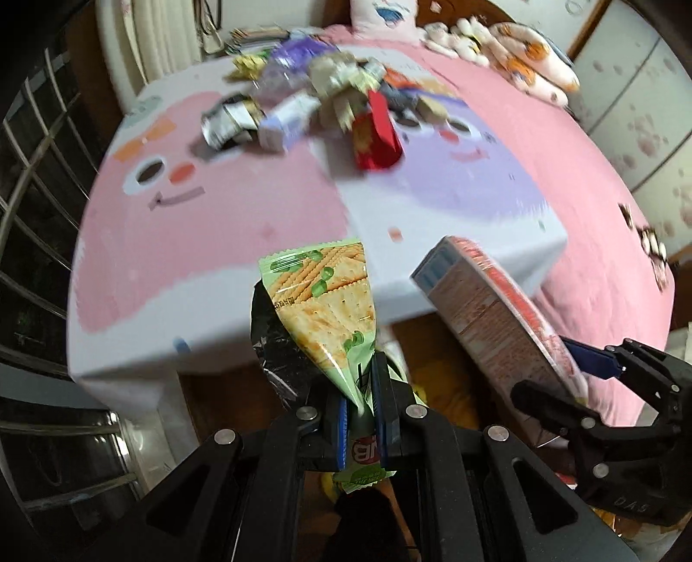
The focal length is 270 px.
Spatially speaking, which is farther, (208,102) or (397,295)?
(208,102)

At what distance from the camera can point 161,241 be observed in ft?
0.677

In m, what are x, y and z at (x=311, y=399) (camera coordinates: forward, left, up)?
(0.085, 0.015, -0.035)

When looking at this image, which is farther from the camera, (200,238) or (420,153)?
(420,153)

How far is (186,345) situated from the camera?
0.184 m

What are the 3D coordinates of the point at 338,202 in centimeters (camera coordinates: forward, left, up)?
(24.4, 1.7, 9.0)

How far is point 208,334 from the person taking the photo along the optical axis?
188mm

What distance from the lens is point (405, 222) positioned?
0.810ft

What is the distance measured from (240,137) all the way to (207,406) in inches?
29.95

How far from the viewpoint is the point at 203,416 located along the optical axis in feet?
2.214

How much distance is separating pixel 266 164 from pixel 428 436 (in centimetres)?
28.6

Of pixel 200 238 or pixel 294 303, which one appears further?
pixel 200 238

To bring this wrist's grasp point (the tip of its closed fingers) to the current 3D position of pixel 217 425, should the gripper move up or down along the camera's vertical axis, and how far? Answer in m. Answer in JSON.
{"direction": "down", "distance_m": 0.359}

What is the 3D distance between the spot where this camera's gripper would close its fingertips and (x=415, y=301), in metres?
0.147

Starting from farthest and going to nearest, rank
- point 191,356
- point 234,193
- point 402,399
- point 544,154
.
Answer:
1. point 544,154
2. point 234,193
3. point 191,356
4. point 402,399

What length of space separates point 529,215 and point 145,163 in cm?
51.3

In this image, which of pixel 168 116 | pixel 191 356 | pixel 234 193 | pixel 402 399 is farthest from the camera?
pixel 168 116

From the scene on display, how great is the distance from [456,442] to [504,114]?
106.0cm

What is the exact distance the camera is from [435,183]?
0.272 metres

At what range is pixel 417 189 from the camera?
0.264 metres

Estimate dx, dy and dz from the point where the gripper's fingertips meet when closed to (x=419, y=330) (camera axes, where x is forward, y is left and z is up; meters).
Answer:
(0.774, -0.217, -0.080)

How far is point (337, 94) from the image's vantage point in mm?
246

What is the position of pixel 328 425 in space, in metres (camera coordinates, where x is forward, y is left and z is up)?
(0.073, 0.008, -0.038)

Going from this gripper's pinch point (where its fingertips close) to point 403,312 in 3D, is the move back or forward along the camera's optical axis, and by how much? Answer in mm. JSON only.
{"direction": "forward", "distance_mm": 141}

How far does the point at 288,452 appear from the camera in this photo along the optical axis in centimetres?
5.8

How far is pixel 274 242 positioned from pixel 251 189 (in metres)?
0.071

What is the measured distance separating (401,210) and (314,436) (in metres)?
0.227
